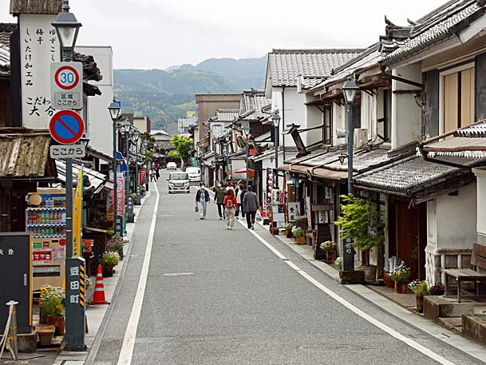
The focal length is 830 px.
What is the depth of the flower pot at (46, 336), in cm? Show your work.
Edge pixels: (45, 325), (45, 346)
Actual size ≈ 32.0 cm
Size in pixels = 346 - 325 = 21 px
Depth = focal length · actual size / size in pixels = 830 · 32.0 / 21 = 1264.8 cm
